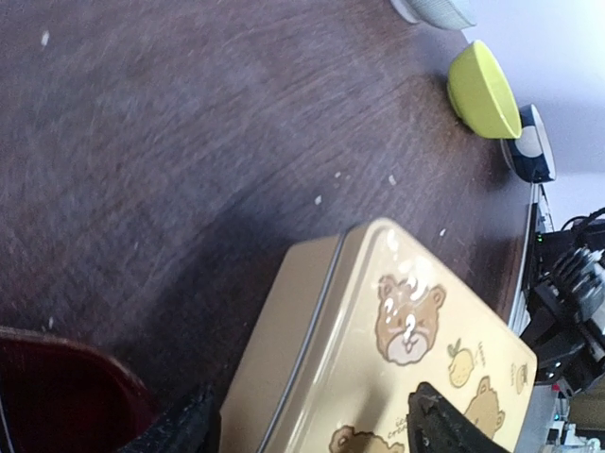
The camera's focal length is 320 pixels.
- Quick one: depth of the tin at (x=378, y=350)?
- 3.8 in
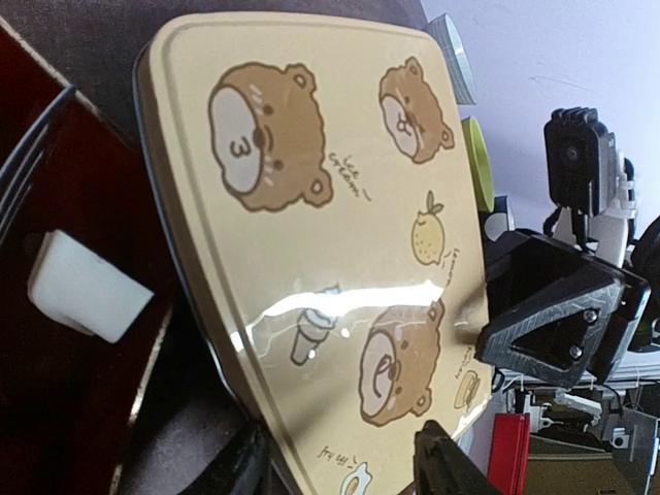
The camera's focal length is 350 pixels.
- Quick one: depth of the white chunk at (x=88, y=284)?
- 2.3 in
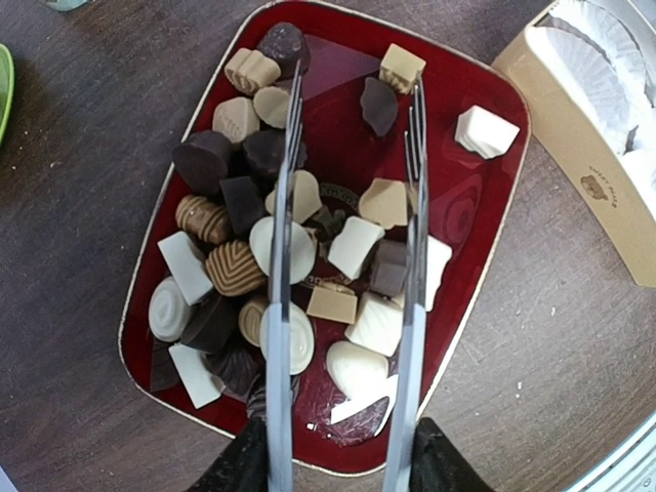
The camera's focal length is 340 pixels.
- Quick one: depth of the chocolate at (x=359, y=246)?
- 6.1 in
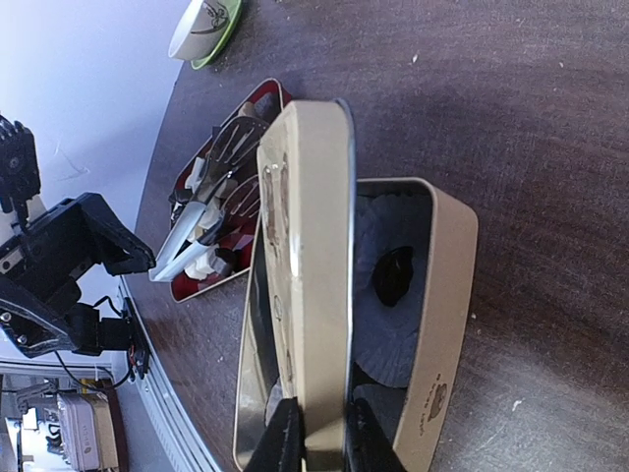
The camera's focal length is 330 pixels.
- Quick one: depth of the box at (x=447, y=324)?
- 5.1 in
